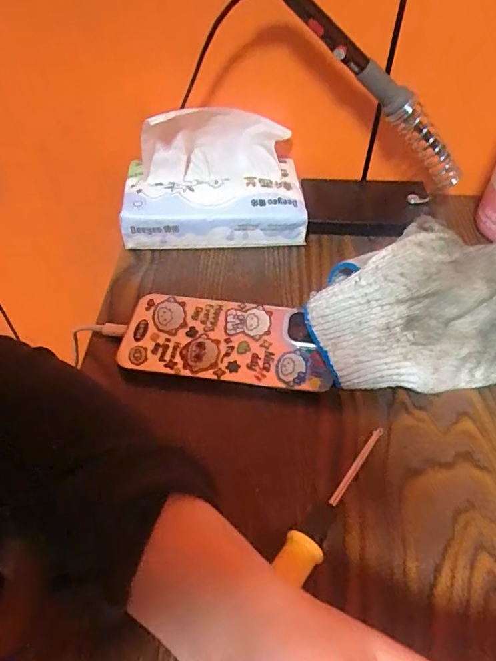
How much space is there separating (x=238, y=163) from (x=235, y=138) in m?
0.03

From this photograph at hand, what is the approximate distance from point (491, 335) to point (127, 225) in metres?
0.28

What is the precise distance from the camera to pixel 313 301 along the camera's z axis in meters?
0.30

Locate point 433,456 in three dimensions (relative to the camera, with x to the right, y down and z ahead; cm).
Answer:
(11.1, 7.5, 28.0)

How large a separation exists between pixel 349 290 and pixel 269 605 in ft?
0.59

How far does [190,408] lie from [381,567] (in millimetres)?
144

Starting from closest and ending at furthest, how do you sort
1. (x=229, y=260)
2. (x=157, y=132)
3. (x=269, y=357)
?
1. (x=269, y=357)
2. (x=157, y=132)
3. (x=229, y=260)

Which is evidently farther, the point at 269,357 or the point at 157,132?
the point at 157,132

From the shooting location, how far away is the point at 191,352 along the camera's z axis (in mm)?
316

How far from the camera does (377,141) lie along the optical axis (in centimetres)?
39.7

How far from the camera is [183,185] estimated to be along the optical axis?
0.38 metres

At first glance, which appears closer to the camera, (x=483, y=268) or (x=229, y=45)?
(x=483, y=268)

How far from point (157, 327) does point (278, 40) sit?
0.723 ft

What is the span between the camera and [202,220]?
1.227ft

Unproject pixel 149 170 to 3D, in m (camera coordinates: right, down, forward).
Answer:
(-0.080, -0.130, 0.381)

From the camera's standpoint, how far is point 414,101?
34.2cm

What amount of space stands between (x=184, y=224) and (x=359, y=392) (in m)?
0.19

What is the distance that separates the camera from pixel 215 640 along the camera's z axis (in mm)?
168

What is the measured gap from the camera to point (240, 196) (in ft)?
1.22

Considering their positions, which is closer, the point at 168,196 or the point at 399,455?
the point at 399,455

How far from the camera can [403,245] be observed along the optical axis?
0.29m

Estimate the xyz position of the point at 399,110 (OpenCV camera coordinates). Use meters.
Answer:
(0.111, -0.162, 0.344)

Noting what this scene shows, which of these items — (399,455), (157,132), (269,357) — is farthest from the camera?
(157,132)
